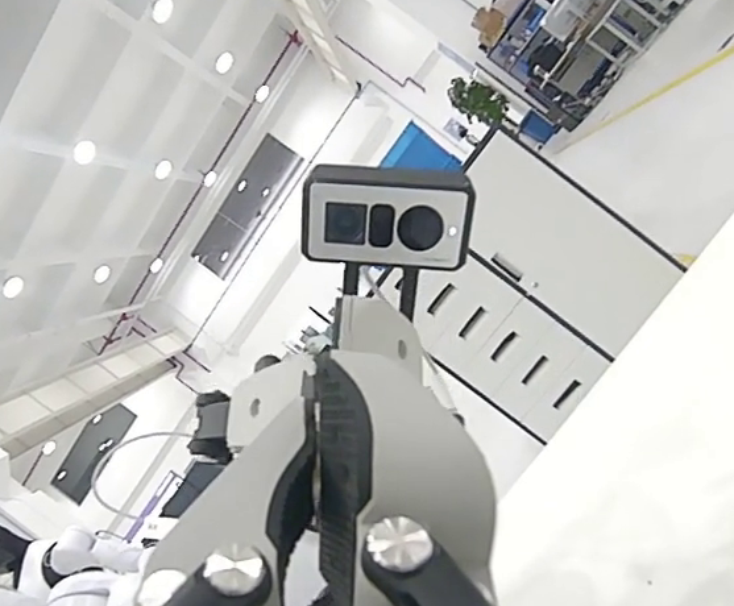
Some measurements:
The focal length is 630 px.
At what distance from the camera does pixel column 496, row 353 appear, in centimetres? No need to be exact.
Looks like 226 centimetres.
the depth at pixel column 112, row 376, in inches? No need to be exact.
Looks like 243 inches.
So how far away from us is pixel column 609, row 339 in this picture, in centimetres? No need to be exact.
Roughly 222 centimetres.
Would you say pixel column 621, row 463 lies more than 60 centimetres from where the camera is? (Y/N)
N
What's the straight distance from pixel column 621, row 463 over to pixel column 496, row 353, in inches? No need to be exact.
Around 73 inches, point to point.
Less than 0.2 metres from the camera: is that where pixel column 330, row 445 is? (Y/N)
Y
